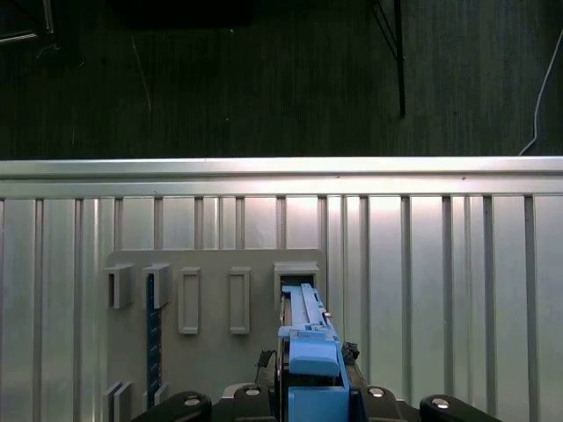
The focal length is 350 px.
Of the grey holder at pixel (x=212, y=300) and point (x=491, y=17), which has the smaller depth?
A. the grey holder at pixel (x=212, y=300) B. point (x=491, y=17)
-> A
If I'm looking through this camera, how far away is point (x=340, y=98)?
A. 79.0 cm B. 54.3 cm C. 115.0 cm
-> C
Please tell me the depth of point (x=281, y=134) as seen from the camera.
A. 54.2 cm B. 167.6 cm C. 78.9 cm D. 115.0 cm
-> D
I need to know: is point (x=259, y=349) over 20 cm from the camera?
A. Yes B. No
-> A
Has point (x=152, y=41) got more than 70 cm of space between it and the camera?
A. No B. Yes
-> B
